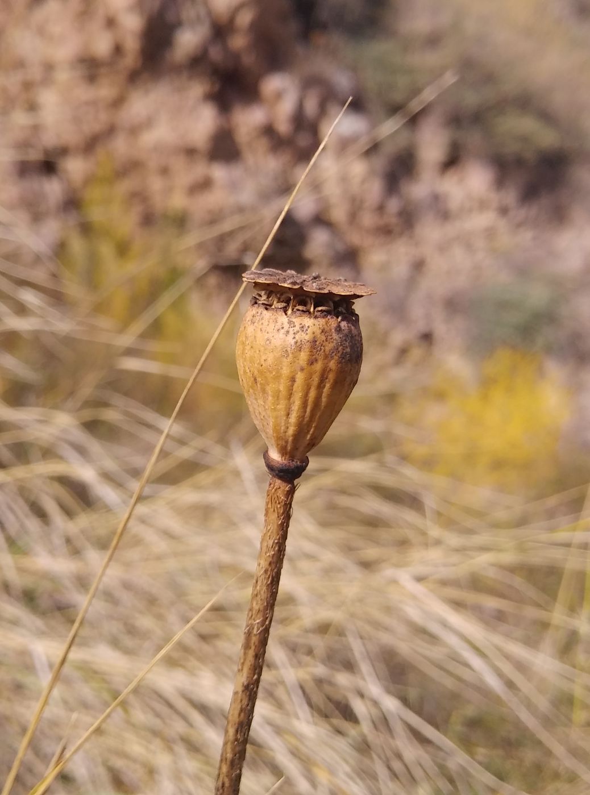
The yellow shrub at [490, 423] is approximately 0.38 meters in width.
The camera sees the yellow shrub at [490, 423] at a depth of 1.97 meters.
